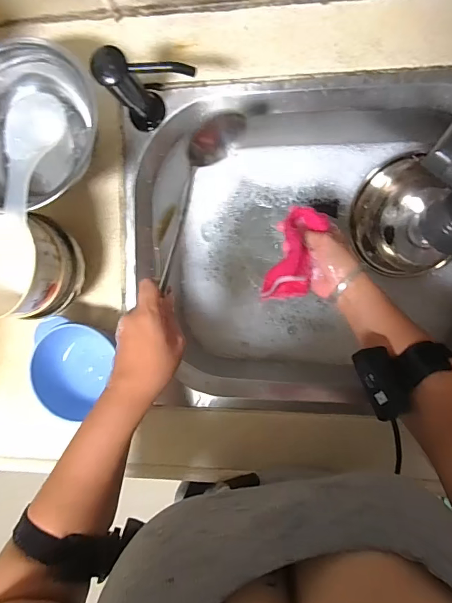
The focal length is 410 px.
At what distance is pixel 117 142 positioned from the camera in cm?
52.3

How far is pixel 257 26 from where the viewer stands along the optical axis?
483mm

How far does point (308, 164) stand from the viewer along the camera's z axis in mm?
608

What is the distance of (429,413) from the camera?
14.35 inches

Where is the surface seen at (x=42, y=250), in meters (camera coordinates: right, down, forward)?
(-0.185, -0.052, 0.428)

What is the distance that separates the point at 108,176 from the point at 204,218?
0.161 m

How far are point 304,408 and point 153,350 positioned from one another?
0.251 m

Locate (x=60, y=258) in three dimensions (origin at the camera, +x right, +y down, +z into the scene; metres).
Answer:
(-0.178, -0.046, 0.455)

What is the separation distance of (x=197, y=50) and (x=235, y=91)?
131mm

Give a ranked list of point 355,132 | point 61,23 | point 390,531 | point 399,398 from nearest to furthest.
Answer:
point 390,531, point 399,398, point 61,23, point 355,132

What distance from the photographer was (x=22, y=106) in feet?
1.638

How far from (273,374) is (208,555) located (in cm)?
38.3

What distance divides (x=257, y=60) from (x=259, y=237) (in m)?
0.237

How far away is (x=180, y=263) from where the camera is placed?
25.31 inches

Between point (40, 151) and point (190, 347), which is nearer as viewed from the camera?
point (40, 151)

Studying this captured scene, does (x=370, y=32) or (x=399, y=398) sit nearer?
(x=399, y=398)

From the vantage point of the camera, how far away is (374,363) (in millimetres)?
394

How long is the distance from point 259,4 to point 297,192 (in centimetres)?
23.4

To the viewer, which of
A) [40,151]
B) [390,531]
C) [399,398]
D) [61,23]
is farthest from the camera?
[61,23]

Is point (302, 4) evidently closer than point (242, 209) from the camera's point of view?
Yes

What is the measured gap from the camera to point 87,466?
37.0cm

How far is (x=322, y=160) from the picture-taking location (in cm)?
60.5

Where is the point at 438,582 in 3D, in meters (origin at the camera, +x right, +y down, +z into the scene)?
(0.111, 0.148, 0.202)
